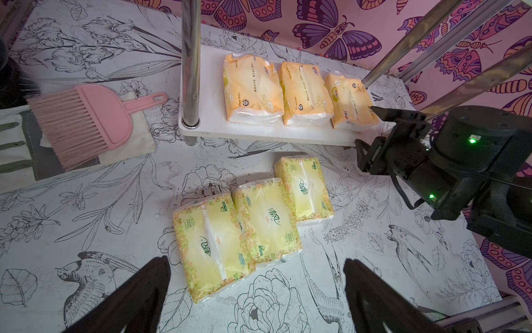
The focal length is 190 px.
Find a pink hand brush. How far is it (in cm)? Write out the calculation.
Position in the image: (84, 119)
Endpoints: (90, 84), (119, 146)
Apparent span = sqrt((119 - 90)**2 + (146 - 84)**2) = 68 px
True span ~ 11.8 cm
Distance from the camera = focal length * true span / apparent span = 190 * 11.8 / 68 = 33.0 cm
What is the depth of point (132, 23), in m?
0.43
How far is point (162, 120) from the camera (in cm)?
37.0
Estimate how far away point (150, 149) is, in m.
0.34
